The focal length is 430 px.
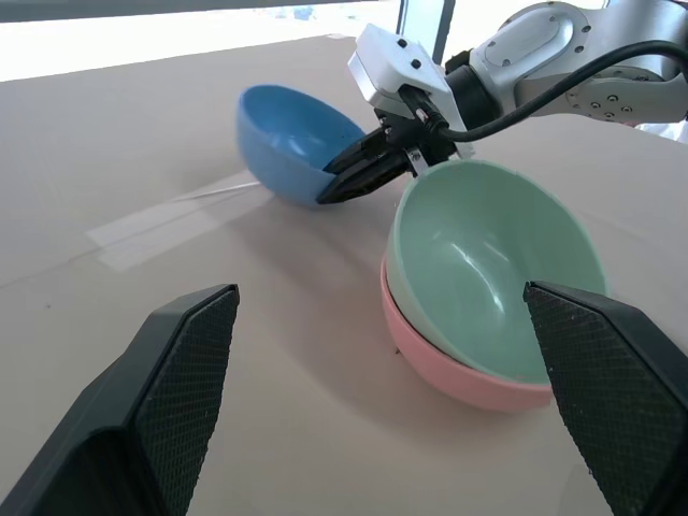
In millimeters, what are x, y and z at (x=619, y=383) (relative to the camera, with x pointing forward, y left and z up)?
(68, -45, -20)

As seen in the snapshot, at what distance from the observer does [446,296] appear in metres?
0.271

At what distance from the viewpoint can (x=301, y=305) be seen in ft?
0.945

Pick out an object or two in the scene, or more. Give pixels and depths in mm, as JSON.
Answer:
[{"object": "pink bowl", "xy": [452, 372], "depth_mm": 195}]

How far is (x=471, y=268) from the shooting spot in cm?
28.4

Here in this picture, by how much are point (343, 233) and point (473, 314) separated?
13.0cm

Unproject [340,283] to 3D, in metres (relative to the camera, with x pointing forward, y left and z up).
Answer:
(0.307, 0.003, -0.017)

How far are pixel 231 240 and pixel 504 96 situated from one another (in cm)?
22.5

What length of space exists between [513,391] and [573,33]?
0.231 meters

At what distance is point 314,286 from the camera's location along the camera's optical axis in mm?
302

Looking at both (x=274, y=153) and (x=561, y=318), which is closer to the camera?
(x=561, y=318)

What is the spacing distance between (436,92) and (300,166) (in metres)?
0.109

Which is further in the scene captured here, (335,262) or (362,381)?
(335,262)

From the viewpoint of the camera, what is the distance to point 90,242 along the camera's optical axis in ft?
1.033

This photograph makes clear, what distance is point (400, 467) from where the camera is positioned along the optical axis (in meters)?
0.214

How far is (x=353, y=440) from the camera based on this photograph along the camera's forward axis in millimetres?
222

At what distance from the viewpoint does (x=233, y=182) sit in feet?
1.283
